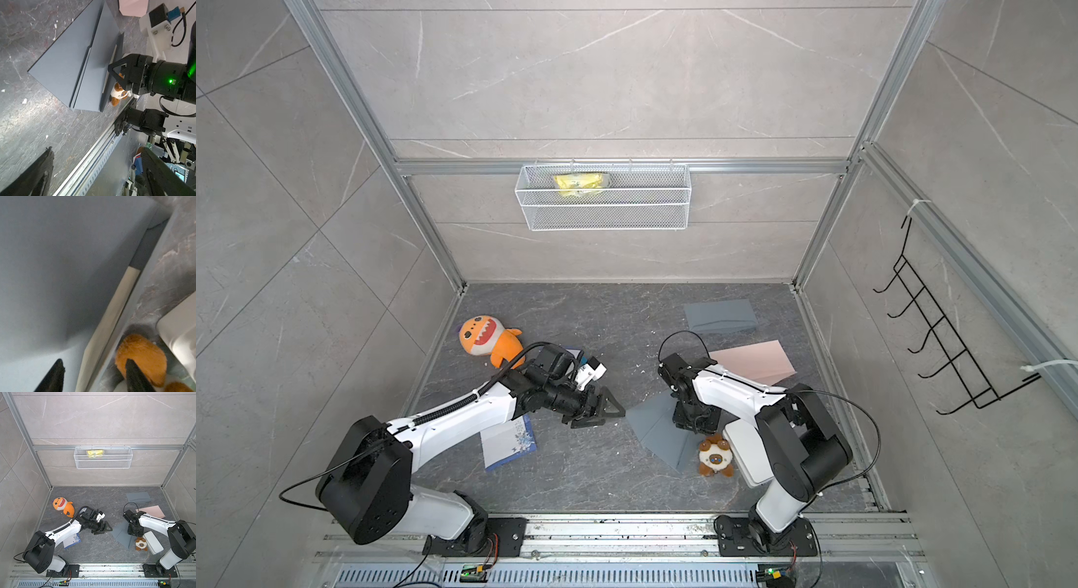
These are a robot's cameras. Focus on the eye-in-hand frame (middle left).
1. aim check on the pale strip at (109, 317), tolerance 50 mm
yep
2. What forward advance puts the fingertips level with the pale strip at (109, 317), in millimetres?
Looks like 22 mm.
